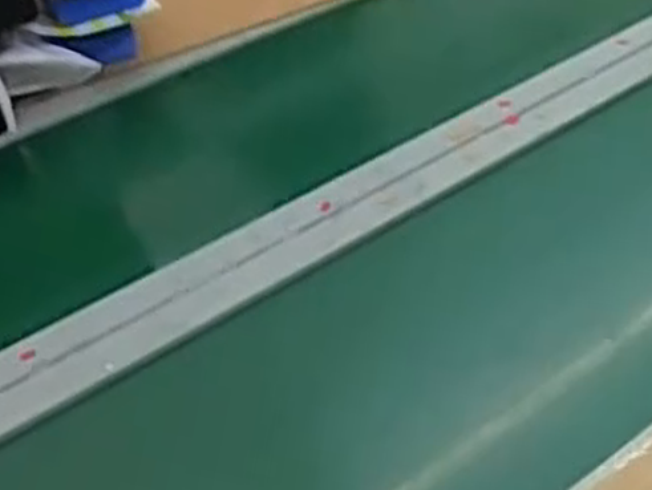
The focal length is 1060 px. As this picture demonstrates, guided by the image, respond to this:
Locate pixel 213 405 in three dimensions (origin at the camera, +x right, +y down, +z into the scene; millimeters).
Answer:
(-81, 118, 797)

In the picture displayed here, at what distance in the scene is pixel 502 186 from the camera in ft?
2.927

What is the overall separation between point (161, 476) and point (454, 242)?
11.82 inches

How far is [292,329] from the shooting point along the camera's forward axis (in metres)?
0.833

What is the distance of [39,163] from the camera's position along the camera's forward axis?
1070 mm

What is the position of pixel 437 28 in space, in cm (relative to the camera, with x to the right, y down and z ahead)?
(14.8, -28.4, 141.0)

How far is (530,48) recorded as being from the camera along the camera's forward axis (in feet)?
4.932

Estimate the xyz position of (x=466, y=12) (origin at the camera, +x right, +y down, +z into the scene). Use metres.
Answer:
(0.189, -0.309, 1.423)

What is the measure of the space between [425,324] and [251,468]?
18.4 cm

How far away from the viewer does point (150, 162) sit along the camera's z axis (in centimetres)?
119.5

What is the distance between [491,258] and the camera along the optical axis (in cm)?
89.8

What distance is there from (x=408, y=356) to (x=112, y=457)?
0.834ft

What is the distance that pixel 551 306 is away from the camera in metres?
0.911

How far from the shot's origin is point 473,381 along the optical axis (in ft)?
2.946

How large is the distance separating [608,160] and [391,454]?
0.316m

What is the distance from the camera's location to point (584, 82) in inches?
39.51
